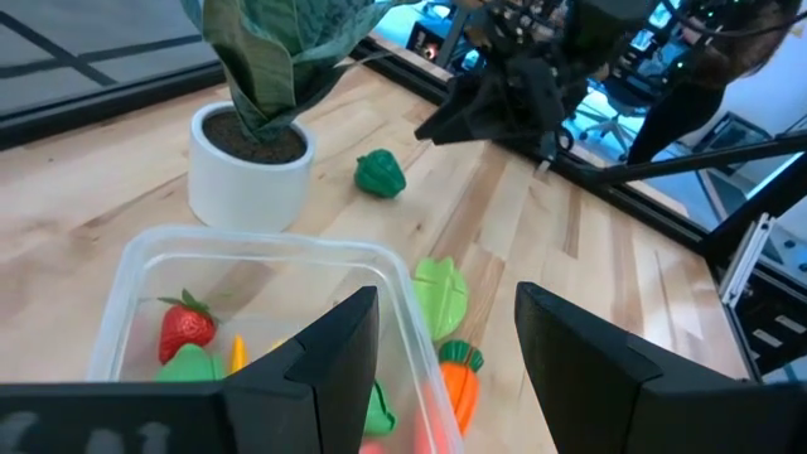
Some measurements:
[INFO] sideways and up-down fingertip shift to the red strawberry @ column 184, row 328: left 14 cm; down 8 cm
